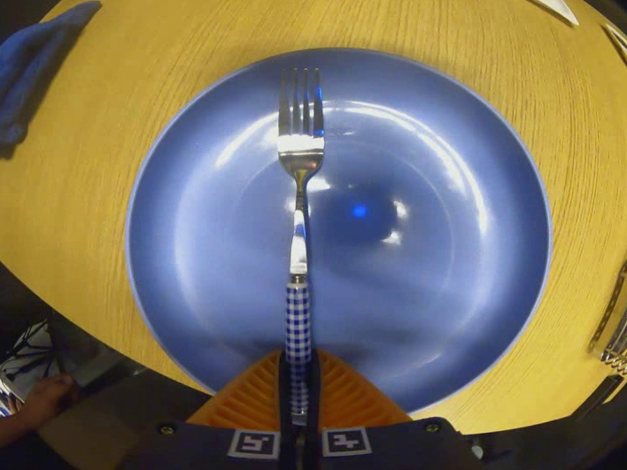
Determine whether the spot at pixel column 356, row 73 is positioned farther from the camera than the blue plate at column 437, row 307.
No.
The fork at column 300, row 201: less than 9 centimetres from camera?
No.
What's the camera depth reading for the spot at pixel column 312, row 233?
14.1 centimetres.
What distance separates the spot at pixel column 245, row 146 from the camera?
13.4 centimetres.
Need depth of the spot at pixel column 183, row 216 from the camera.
13.8 centimetres.
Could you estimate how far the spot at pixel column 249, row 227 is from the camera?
14.2 centimetres.
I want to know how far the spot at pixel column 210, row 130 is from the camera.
12.5 centimetres.
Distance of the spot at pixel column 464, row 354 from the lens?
13.3 centimetres.
